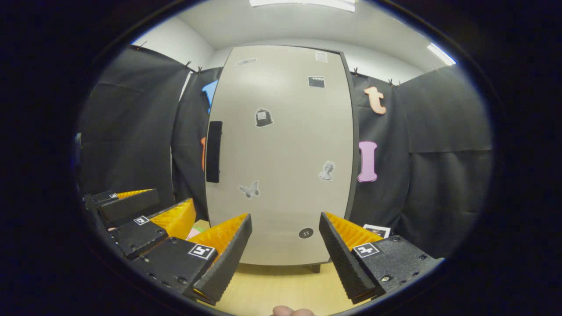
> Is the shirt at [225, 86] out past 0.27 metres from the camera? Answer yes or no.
I can't see the shirt here.
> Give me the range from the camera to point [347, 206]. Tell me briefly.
0.293 metres.
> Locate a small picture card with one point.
[378, 230]
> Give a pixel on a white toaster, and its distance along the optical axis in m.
No white toaster in view, so I can't say.
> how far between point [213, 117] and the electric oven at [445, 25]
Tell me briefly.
The camera can't see the electric oven from here.
